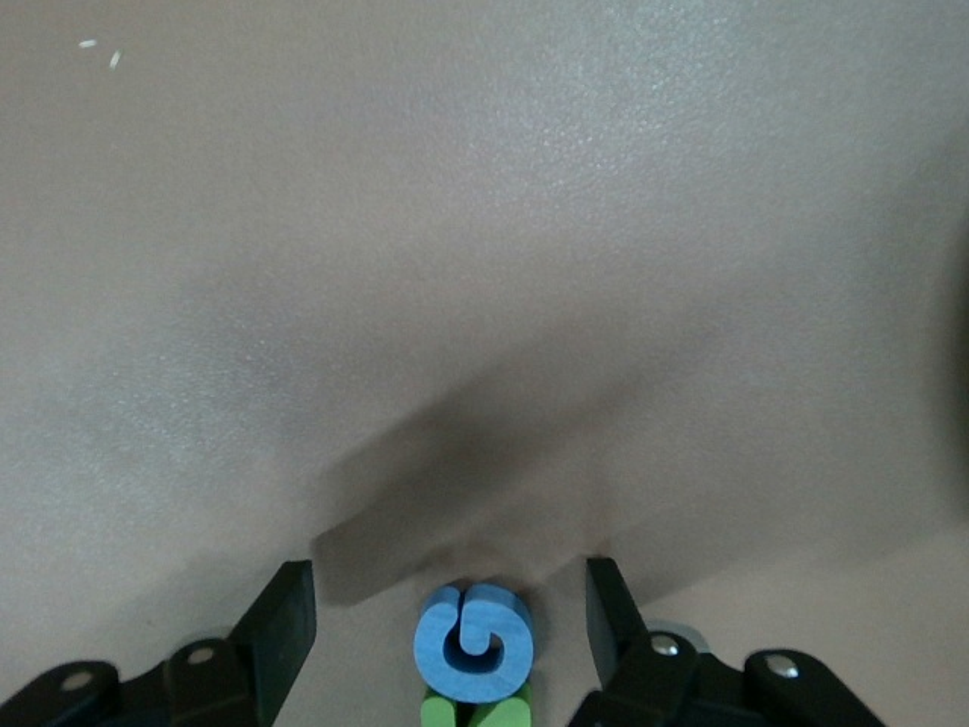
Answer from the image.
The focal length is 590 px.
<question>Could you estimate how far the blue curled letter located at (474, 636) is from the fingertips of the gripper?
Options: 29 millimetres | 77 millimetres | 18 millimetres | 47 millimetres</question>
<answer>18 millimetres</answer>
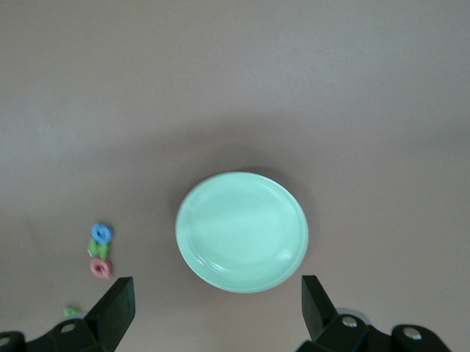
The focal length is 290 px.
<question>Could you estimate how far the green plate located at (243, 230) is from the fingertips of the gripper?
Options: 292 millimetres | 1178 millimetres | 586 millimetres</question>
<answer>292 millimetres</answer>
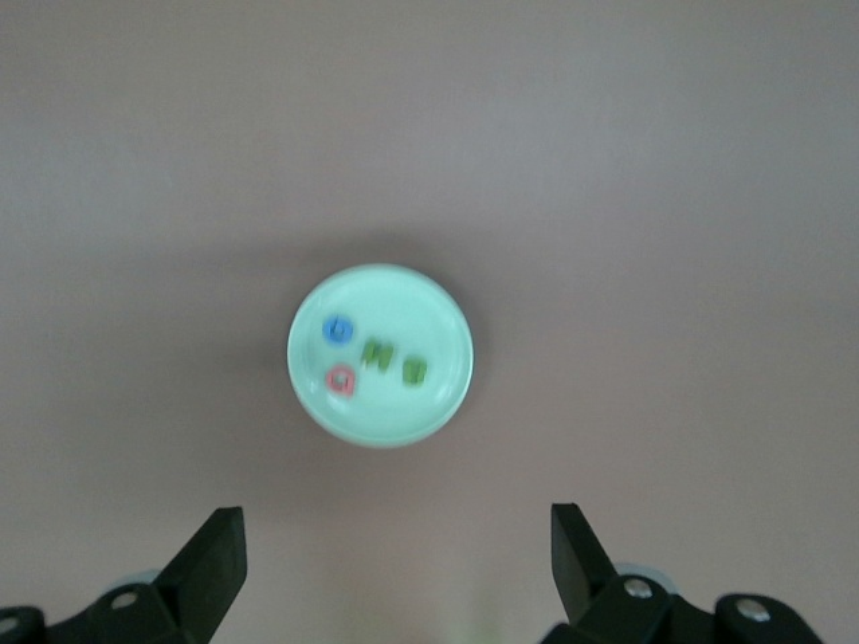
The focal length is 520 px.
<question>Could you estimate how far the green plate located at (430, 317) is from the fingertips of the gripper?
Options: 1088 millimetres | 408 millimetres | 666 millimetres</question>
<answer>408 millimetres</answer>
